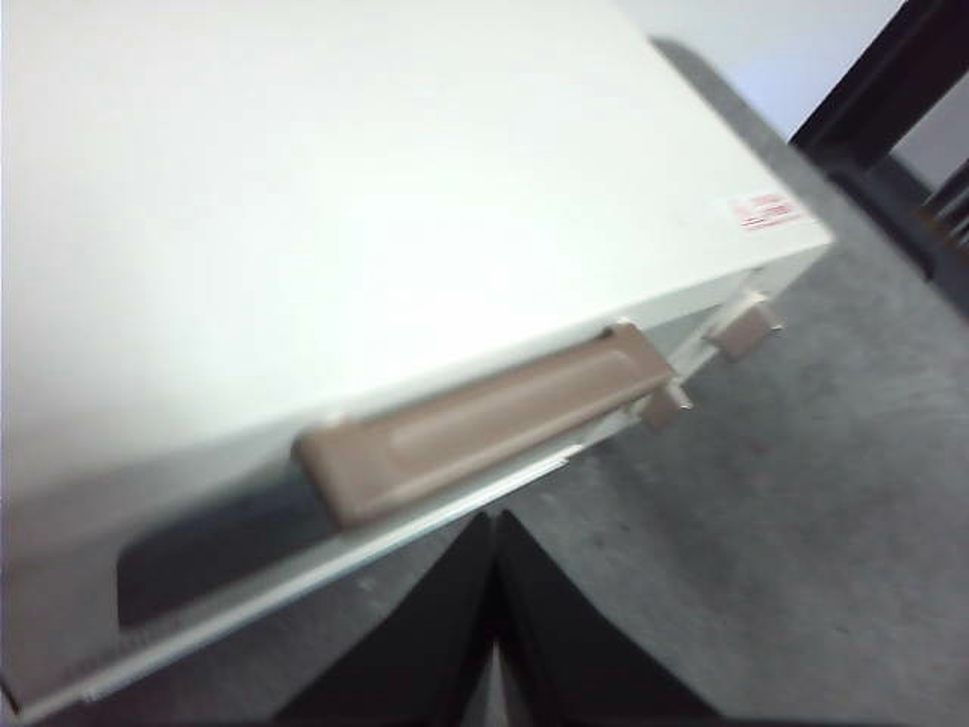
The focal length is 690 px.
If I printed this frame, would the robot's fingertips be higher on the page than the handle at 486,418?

no

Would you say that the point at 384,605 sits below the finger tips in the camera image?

yes

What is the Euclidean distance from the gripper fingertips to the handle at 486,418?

approx. 81 millimetres

